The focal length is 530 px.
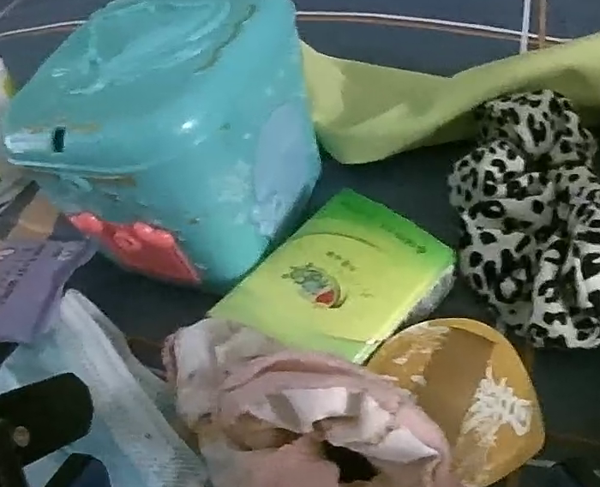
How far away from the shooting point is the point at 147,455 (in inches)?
5.07

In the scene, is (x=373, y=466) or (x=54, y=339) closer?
(x=373, y=466)

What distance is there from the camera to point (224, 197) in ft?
0.464

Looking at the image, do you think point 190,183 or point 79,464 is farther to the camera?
point 190,183

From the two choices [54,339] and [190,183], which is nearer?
[190,183]

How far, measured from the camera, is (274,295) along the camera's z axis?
0.155 m

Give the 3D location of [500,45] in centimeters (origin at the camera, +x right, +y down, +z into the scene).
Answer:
(10.1, -10.4, 24.5)

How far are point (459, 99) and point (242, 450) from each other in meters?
0.133

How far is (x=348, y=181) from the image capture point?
0.676 feet

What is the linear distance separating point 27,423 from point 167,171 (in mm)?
69

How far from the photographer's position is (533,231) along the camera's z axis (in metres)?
0.153

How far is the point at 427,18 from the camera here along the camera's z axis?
26.8cm

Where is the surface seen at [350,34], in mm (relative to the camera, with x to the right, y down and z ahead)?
(26, -112, 267)

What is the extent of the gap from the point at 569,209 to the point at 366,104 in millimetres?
100

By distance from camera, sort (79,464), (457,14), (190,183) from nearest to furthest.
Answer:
(79,464), (190,183), (457,14)

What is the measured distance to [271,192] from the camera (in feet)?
0.532

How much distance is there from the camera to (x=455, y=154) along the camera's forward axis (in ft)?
0.669

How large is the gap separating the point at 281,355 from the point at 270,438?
0.071ft

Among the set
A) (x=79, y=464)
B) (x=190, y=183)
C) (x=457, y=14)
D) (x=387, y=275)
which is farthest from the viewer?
(x=457, y=14)

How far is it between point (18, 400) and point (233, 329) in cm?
5.9

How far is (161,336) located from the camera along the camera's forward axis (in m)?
0.178

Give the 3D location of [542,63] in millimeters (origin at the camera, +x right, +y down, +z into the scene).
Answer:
(81, -63, 159)

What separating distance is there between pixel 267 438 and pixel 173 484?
35 mm
